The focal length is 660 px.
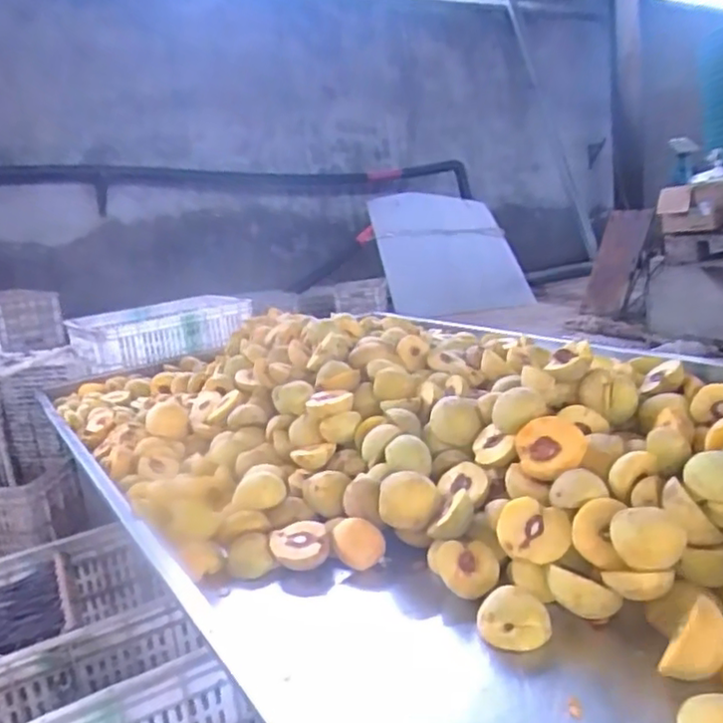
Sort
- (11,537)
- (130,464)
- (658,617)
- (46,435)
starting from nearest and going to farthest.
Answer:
(658,617) → (130,464) → (11,537) → (46,435)

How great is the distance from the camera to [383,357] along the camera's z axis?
1091mm

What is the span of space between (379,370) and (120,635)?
1.765ft

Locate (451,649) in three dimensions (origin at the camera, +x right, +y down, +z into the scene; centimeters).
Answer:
(8.5, 27.2, 62.4)

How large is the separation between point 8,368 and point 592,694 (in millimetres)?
1468

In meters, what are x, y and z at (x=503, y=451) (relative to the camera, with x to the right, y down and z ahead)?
(0.175, 0.111, 0.815)

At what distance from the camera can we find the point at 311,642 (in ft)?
2.126

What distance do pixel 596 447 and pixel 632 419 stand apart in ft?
0.395

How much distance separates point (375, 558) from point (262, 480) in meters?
0.191

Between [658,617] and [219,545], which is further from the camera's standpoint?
[219,545]

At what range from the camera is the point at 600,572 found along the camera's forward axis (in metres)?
0.643

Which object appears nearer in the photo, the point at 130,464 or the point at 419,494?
the point at 419,494

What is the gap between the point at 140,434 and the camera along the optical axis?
1.136m

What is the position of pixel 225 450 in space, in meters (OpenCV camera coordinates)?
(-0.218, 0.143, 1.059)

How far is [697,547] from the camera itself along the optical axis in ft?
2.086

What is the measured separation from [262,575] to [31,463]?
49.12 inches

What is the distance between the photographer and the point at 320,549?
776mm

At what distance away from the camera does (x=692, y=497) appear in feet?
2.126

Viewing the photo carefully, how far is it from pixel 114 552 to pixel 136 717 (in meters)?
0.453

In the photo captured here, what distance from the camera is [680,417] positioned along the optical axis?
76.1cm

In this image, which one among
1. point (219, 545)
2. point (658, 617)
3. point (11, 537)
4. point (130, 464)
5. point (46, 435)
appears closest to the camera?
point (658, 617)

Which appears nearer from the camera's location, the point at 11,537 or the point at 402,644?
the point at 402,644

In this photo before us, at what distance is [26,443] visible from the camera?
177.5 cm
